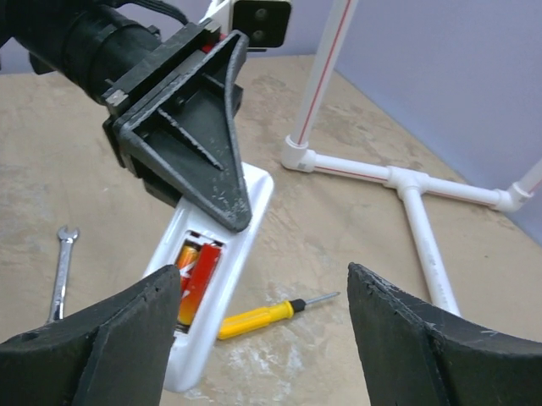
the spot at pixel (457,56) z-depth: 641mm
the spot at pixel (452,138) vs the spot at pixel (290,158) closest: The spot at pixel (290,158)
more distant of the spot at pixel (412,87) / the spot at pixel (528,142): The spot at pixel (412,87)
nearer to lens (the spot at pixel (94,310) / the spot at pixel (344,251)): The spot at pixel (94,310)
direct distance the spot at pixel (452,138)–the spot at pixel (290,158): 349mm
